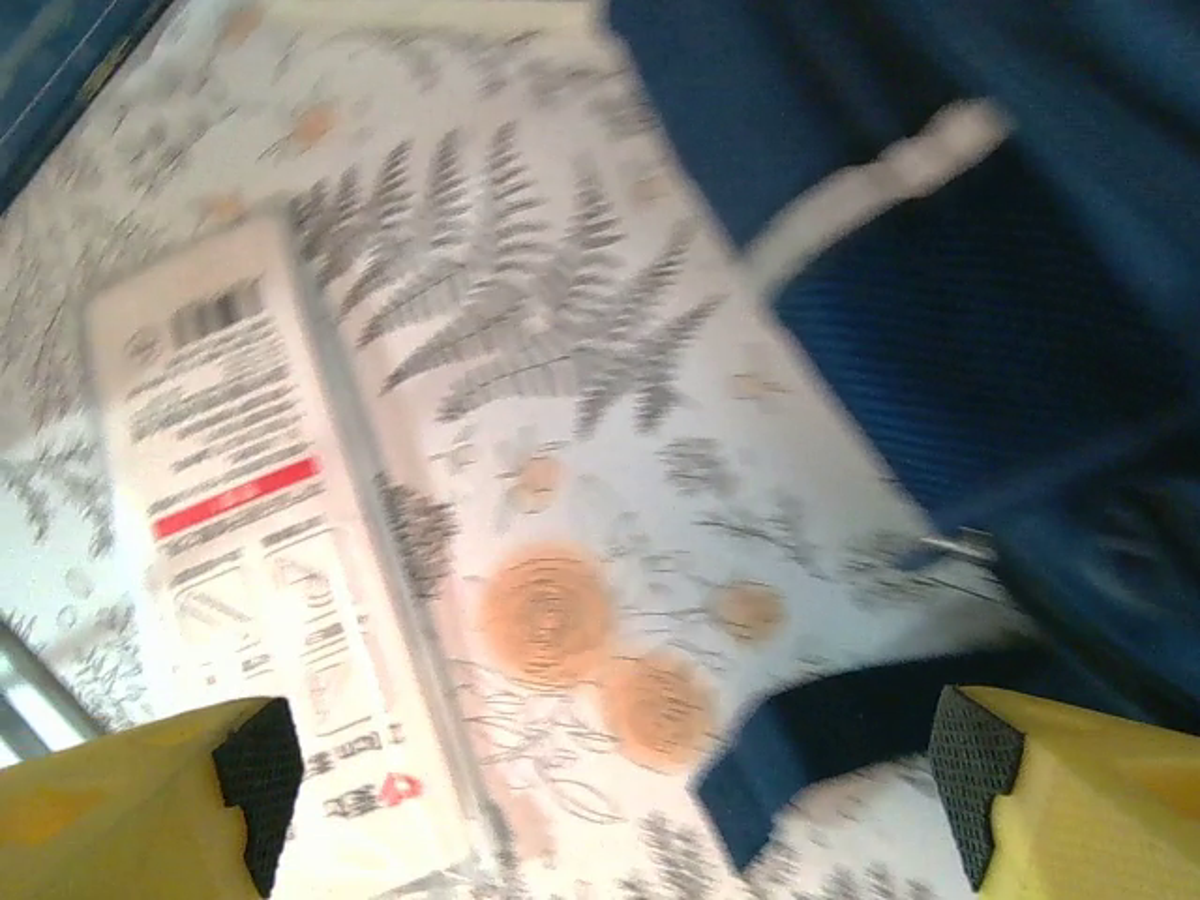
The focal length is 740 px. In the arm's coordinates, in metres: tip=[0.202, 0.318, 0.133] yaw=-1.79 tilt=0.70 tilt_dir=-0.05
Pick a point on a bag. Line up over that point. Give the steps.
Bag: pixel (975, 225)
Where the gripper would land: (670, 678)
Offset right in the picture ≈ 0.075 m
Offset up in the picture ≈ 0.097 m
Picture right, in the arm's axes = (cos(yaw), sin(yaw)) = (cos(-1.79), sin(-1.79)) = (-0.217, -0.976)
Picture up, in the arm's axes = (-sin(yaw), cos(yaw)) = (0.976, -0.217)
Move = offset right · picture right + offset up · picture up = 0.075 · (-0.217, -0.976) + 0.097 · (0.976, -0.217) = (0.078, -0.094) m
New position = tip + move = (0.202, 0.318) + (0.078, -0.094) = (0.280, 0.224) m
Length of the move = √(0.078² + (-0.094)²) = 0.122 m
Lined up to begin with (within 0.02 m)? 0.122 ≥ 0.02, so no
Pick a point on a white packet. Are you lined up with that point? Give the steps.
White packet: pixel (244, 544)
Where the gripper would land: (670, 678)
Offset right in the picture ≈ -0.132 m
Offset up in the picture ≈ 0.042 m
Picture right, in the arm's axes = (cos(yaw), sin(yaw)) = (cos(-1.79), sin(-1.79)) = (-0.217, -0.976)
Picture up, in the arm's axes = (-sin(yaw), cos(yaw)) = (0.976, -0.217)
Move = offset right · picture right + offset up · picture up = -0.132 · (-0.217, -0.976) + 0.042 · (0.976, -0.217) = (0.070, 0.120) m
New position = tip + move = (0.202, 0.318) + (0.070, 0.120) = (0.272, 0.438) m
Length of the move = √(0.070² + 0.120²) = 0.139 m
Lined up (within 0.02 m)? 0.139 ≥ 0.02, so no
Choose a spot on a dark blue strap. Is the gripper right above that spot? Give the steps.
Dark blue strap: pixel (844, 741)
Where the gripper would land: (670, 678)
Offset right in the picture ≈ 0.042 m
Offset up in the picture ≈ -0.014 m
Picture right, in the arm's axes = (cos(yaw), sin(yaw)) = (cos(-1.79), sin(-1.79)) = (-0.217, -0.976)
Picture up, in the arm's axes = (-sin(yaw), cos(yaw)) = (0.976, -0.217)
Move = offset right · picture right + offset up · picture up = 0.042 · (-0.217, -0.976) + (-0.014) · (0.976, -0.217) = (-0.023, -0.038) m
New position = tip + move = (0.202, 0.318) + (-0.023, -0.038) = (0.179, 0.280) m
Length of the move = √((-0.023)² + (-0.038)²) = 0.044 m
Lined up (within 0.02 m)? 0.044 ≥ 0.02, so no
